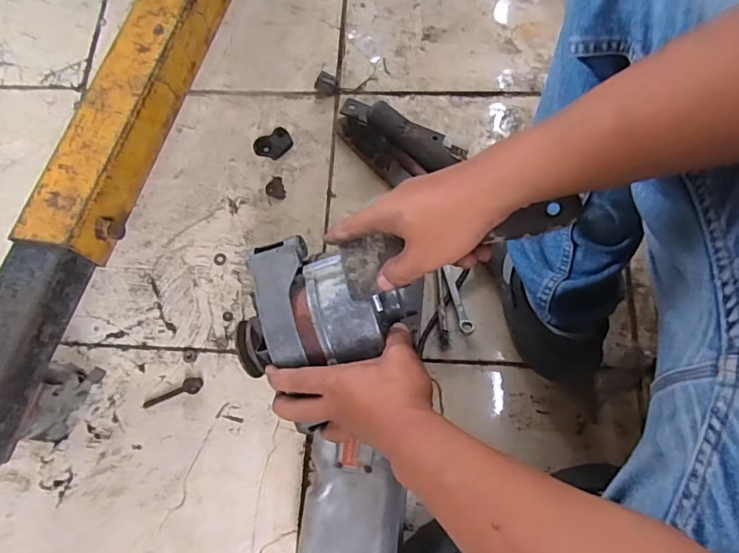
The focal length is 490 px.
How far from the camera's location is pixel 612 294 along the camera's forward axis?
1.723ft

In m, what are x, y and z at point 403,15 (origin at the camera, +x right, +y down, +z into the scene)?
(0.055, -0.422, 0.797)

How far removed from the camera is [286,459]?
607mm

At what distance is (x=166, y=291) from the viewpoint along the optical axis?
67.8 cm

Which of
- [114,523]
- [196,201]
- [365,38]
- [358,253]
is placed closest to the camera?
[358,253]

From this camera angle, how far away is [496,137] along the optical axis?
2.406 feet

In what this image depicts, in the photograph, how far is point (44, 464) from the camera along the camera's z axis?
2.011ft

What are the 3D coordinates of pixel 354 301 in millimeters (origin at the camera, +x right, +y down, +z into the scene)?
(-13, 22, 431)

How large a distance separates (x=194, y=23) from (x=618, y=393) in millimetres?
705

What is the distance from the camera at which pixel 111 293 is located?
67.7cm

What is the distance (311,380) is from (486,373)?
0.293m

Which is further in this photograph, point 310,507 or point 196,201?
point 196,201

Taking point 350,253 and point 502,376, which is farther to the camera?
point 502,376

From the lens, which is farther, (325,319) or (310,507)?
(310,507)

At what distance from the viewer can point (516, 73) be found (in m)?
0.758

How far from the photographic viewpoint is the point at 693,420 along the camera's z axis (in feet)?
1.007

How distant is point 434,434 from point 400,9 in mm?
720

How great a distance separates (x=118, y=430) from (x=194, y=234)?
0.274 meters

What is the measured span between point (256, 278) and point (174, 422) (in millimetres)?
284

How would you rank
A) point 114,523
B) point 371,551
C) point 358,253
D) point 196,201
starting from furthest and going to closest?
point 196,201 → point 114,523 → point 371,551 → point 358,253

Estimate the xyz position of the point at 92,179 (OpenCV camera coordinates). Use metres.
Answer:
(-0.302, -0.106, 0.538)

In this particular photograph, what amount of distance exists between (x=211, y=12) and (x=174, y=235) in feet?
0.990

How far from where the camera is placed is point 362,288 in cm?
42.8
